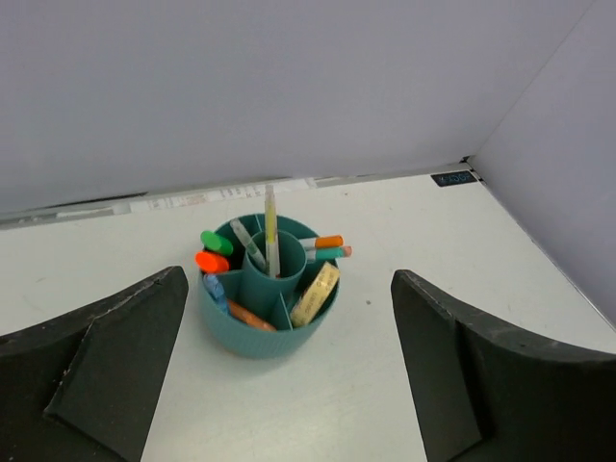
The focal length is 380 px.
how much left or right till im lined up with the green highlighter cap
[inches] Use a full sentence. -> To be in line with the green highlighter cap, the fingertips should slide 3.0 inches to the left.
How far does the teal pen at (339,252) sit to either side of the jaws? [inches] Use a full sentence. -> In the left-right direction, the teal pen at (339,252) is displaced from the claw by 1.8 inches to the right.
gripper pushed 9 inches where it points... still short of the teal pen at (339,252)? Answer yes or no. -> No.
i need the depth for the green highlighter cap
[inches] Use a full sentence. -> The camera is separated from the green highlighter cap by 14.6 inches.
